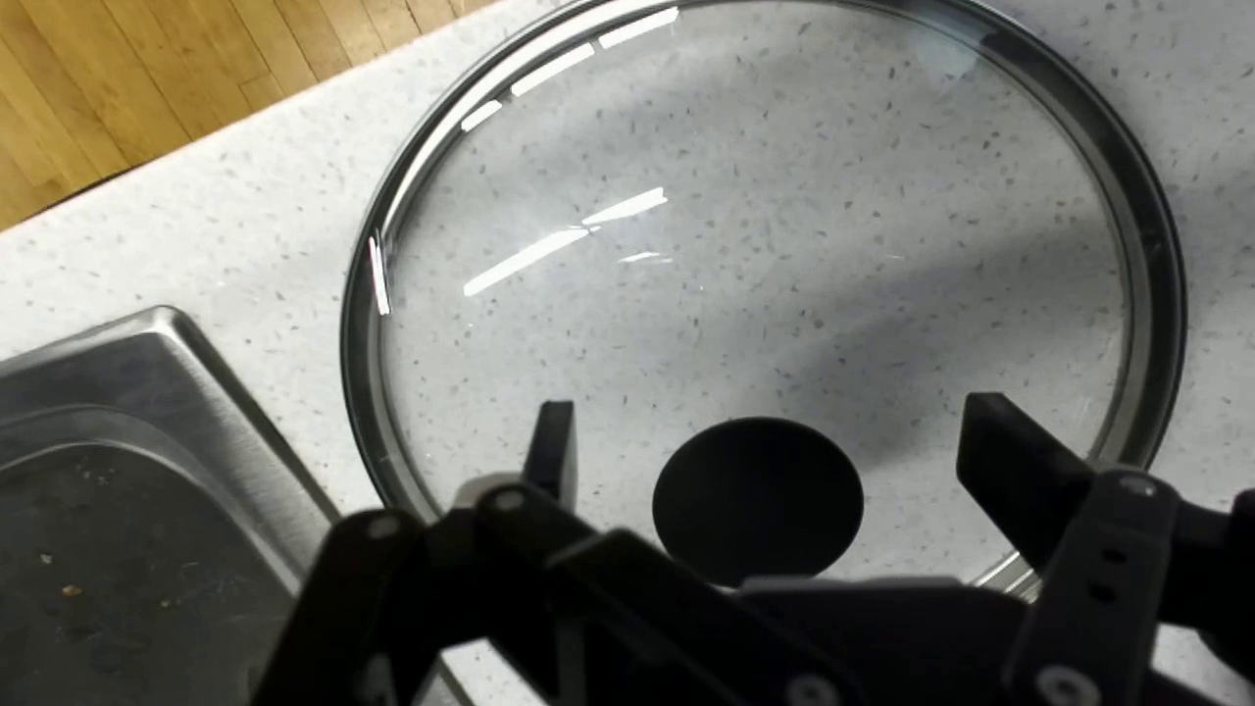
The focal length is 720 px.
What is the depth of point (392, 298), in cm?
25.0
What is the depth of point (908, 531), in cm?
28.0
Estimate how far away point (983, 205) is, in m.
0.22
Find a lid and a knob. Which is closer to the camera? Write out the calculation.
Lid: pixel (745, 215), depth ≈ 22.9 cm
Knob: pixel (758, 499), depth ≈ 19.6 cm
Compare the depths: 19.6 < 22.9
Closer to the camera: knob
